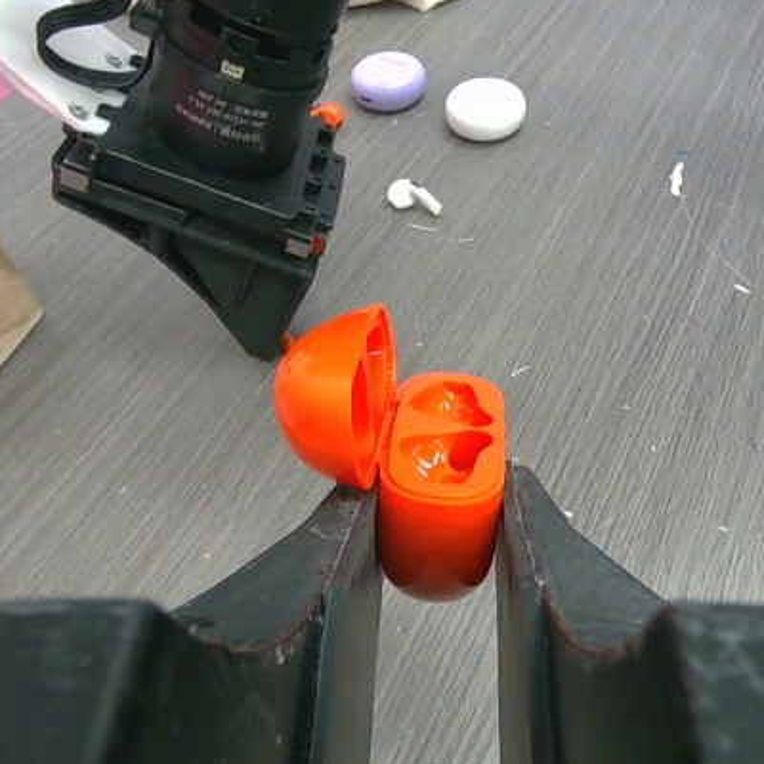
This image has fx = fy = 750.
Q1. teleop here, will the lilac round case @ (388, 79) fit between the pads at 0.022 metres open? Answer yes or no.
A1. No.

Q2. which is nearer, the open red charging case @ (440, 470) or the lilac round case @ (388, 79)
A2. The open red charging case.

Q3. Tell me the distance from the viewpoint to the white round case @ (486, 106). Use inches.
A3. ~17.8 inches.

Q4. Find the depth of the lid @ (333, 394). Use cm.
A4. ~11.3 centimetres.

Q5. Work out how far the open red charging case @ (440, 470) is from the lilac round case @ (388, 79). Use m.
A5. ~0.409 metres.

